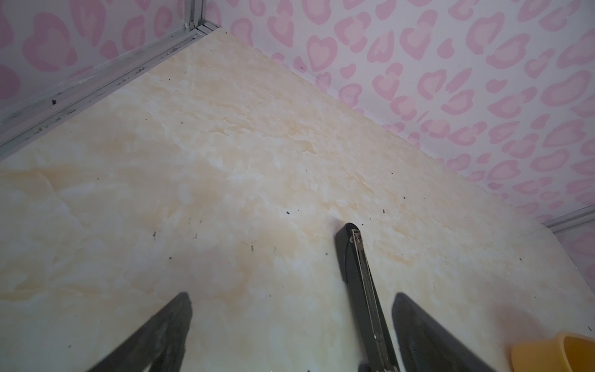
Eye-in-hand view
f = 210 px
(1) How far back from the lens is pixel (491, 31)? Roughly is fine.
Solution: Looks like 41 centimetres.
(2) How far back from the lens is pixel (292, 14)? Roughly is fine.
Solution: Looks like 46 centimetres.
(3) How far back from the lens is pixel (513, 197)? Roughly is fine.
Solution: Looks like 65 centimetres.
(4) How far back from the lens is pixel (510, 295)? Roughly is fine.
Solution: Looks like 38 centimetres.
(5) How far back from the lens is pixel (144, 284)? Roughly is fine.
Solution: Looks like 18 centimetres.
(6) How far back from the lens is pixel (238, 164)? Roughly is fine.
Solution: Looks like 29 centimetres.
(7) what depth is pixel (141, 13) at
Roughly is fine.
Solution: About 37 centimetres from the camera.
